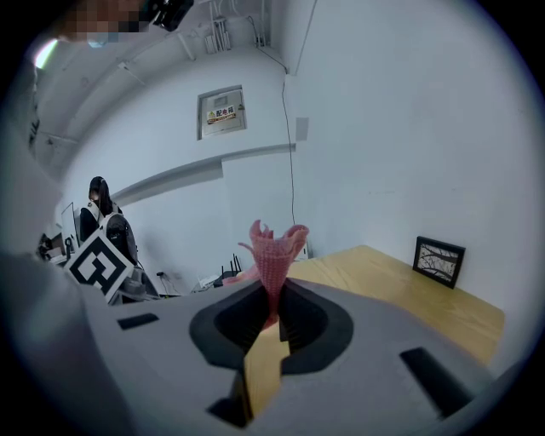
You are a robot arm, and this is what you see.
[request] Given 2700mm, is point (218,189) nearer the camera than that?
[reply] Yes.
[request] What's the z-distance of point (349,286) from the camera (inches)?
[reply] Roughly 12in.
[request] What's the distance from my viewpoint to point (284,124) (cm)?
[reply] Looks like 99cm.
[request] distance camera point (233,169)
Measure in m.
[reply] Looks like 1.07m.
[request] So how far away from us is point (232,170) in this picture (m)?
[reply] Point (232,170) sits about 1.07m away.
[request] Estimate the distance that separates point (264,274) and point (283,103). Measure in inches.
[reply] Approximately 55in.
